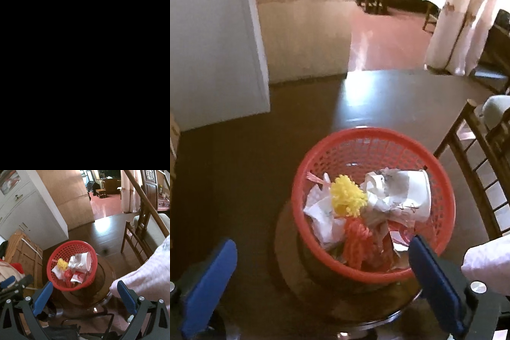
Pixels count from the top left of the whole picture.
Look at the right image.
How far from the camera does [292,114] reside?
1.101 meters

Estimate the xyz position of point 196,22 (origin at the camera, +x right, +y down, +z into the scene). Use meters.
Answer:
(-0.486, -0.524, 0.579)

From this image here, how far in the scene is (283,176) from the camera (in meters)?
0.908

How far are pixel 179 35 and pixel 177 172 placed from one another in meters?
0.593

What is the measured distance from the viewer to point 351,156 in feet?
1.140

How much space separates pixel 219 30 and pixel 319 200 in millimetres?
764

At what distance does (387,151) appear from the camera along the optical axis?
0.344 meters

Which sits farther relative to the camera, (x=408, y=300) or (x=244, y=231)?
(x=244, y=231)

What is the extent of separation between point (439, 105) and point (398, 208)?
48.19 inches

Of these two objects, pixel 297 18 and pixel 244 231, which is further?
pixel 297 18

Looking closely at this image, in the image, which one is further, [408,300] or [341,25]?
[341,25]

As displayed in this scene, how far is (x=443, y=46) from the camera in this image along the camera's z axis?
4.789 ft

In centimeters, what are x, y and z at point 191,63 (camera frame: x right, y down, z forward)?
(-57.5, -42.5, 71.4)

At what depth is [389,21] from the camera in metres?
2.172

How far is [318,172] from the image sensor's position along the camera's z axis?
321 mm

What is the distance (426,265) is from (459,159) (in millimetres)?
703

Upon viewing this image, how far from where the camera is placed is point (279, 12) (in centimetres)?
98.7
